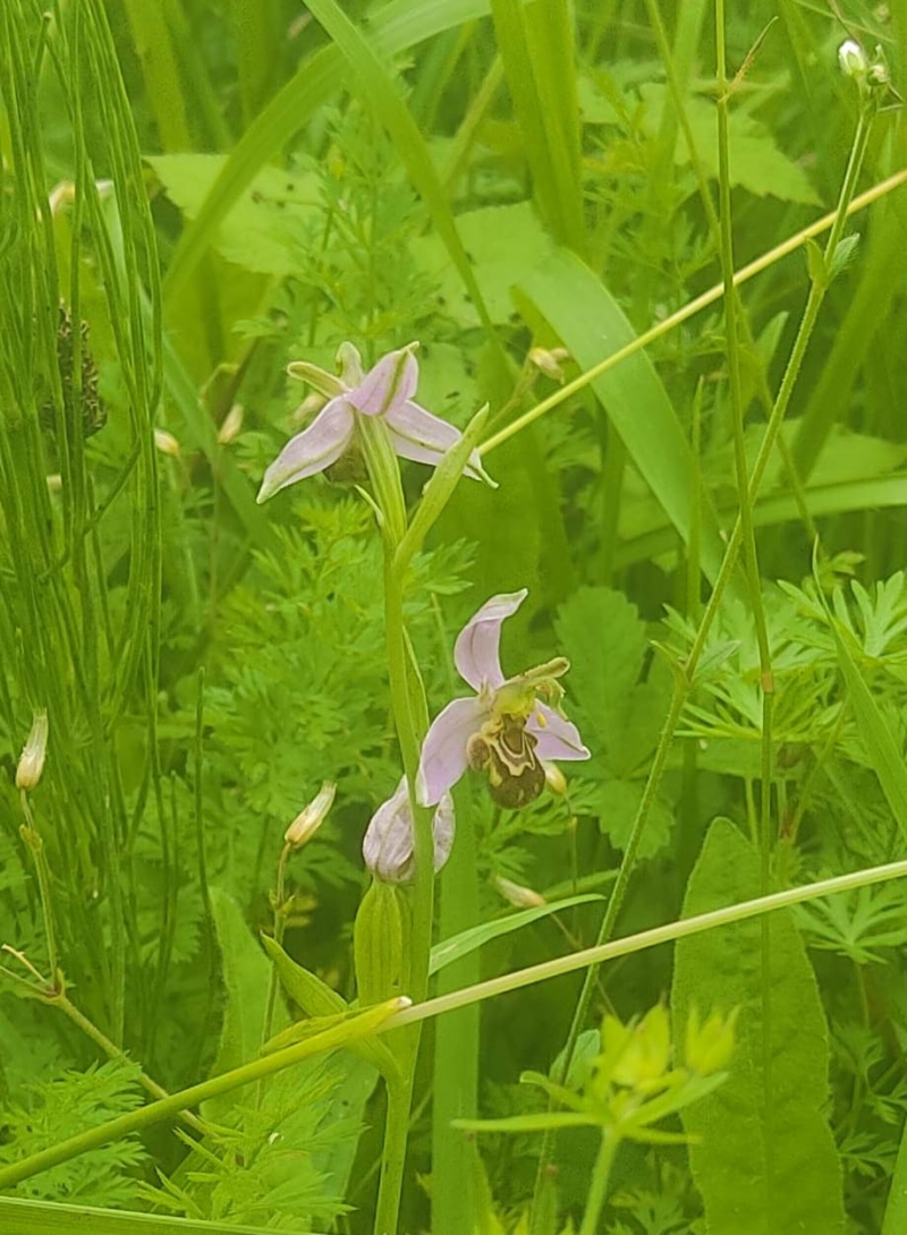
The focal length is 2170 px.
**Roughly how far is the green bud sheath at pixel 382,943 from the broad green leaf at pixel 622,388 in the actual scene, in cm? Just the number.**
14.4

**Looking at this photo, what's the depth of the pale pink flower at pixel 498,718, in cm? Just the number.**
27.0

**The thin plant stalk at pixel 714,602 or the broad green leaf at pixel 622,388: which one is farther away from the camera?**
broad green leaf

